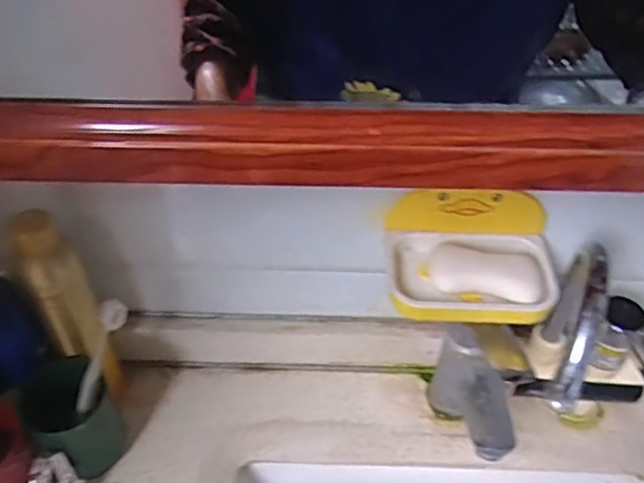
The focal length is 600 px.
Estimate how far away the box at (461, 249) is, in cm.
49.9
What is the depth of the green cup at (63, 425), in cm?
54.8
